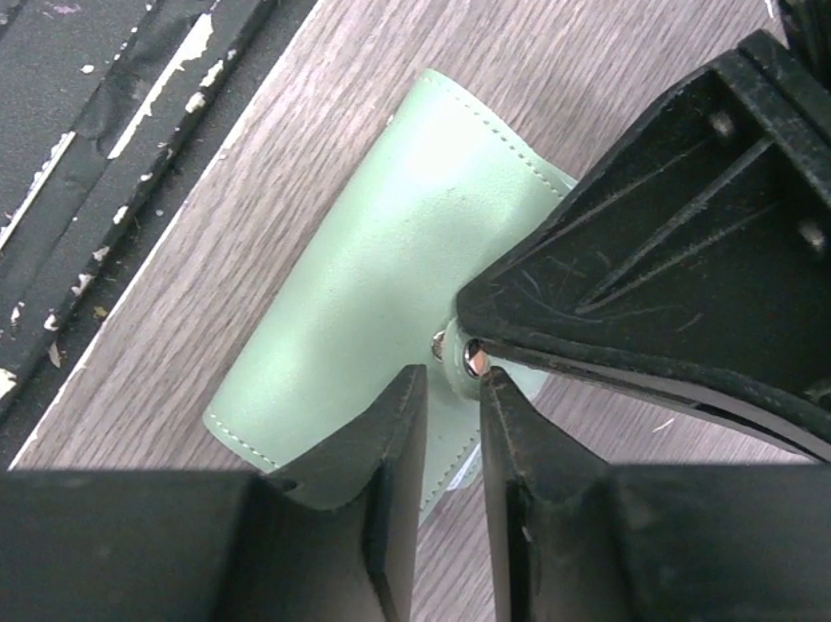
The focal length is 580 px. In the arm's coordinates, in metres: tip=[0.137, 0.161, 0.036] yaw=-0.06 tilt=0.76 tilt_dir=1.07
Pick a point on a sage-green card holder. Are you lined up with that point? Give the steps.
Sage-green card holder: at (450, 191)
Where the gripper would land if lowered vertically: (447, 376)
Gap right in the image ≈ 0.004 m
Gap up in the image ≈ 0.047 m
Image right, in the arm's axes = (cos(yaw), sin(yaw)) = (cos(-0.06), sin(-0.06)) = (0.998, -0.060)
Image up, in the arm's axes = (-sin(yaw), cos(yaw)) = (0.060, 0.998)
Move = gap right × image right + gap up × image up = 0.004 × (0.998, -0.060) + 0.047 × (0.060, 0.998) = (0.007, 0.047) m
Target = tip + move = (0.137, 0.161) + (0.007, 0.047) = (0.144, 0.208) m
Distance to move = √(0.007² + 0.047²) = 0.048 m
Lined up (within 0.02 m)? 0.048 ≥ 0.02, so no
